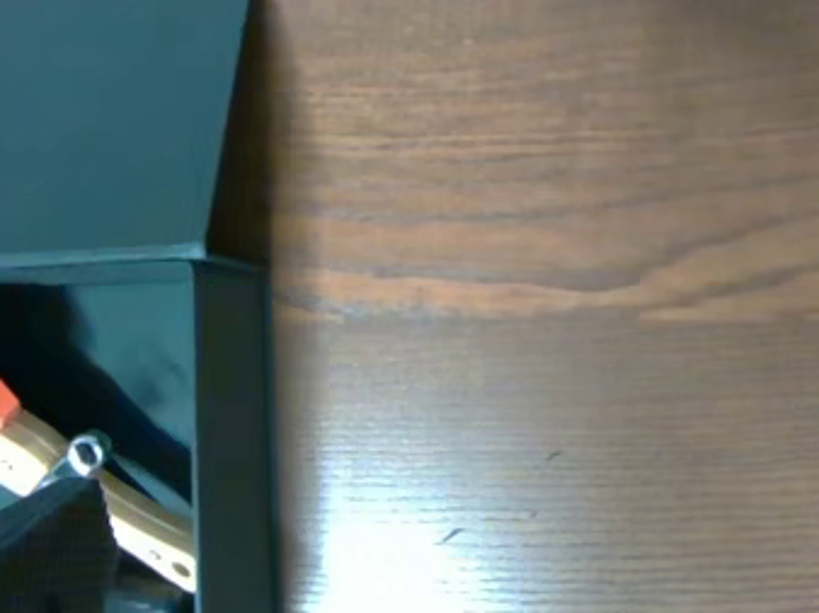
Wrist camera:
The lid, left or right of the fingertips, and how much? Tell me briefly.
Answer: It comes to 20.2 centimeters to the left.
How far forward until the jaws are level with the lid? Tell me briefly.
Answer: 24.6 centimeters more.
